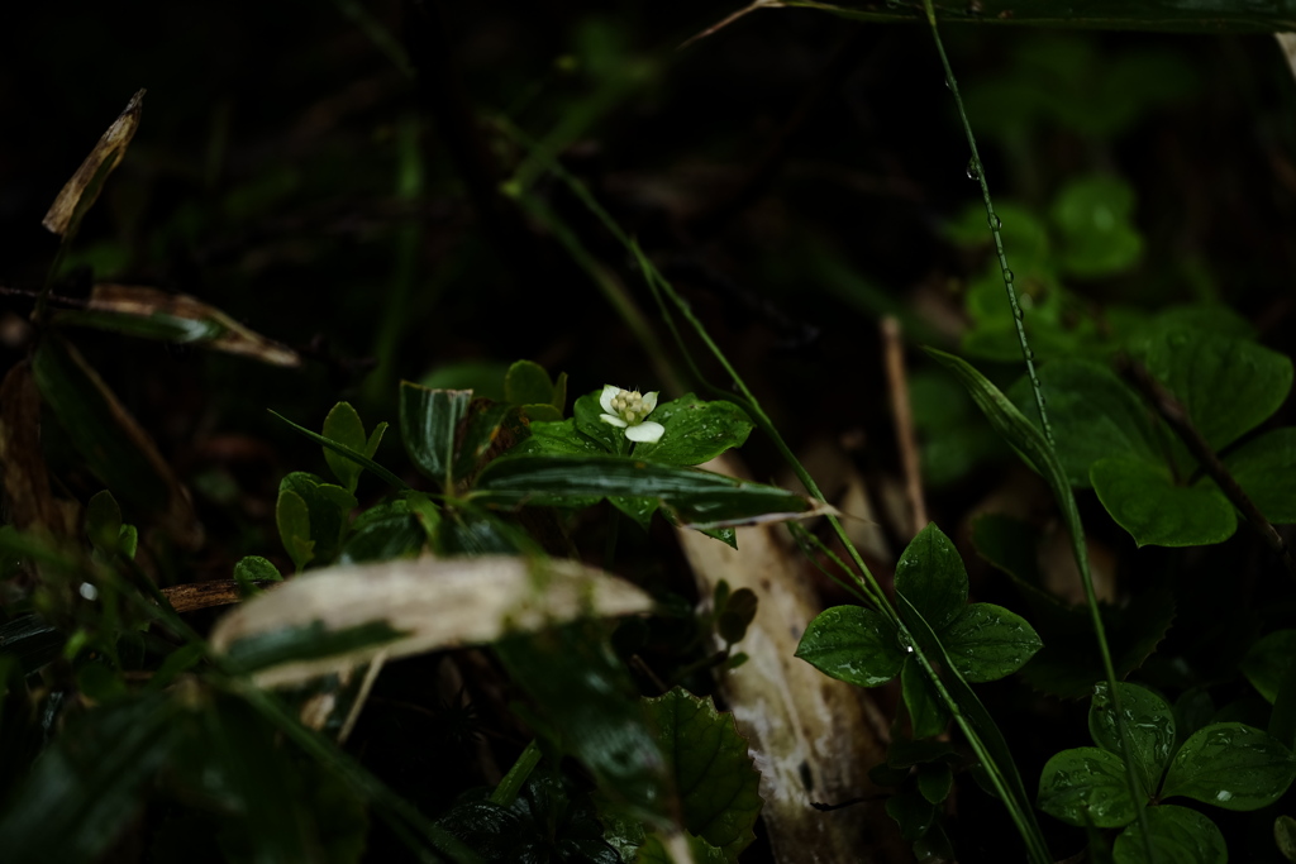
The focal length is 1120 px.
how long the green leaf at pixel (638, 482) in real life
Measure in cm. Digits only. 10.3
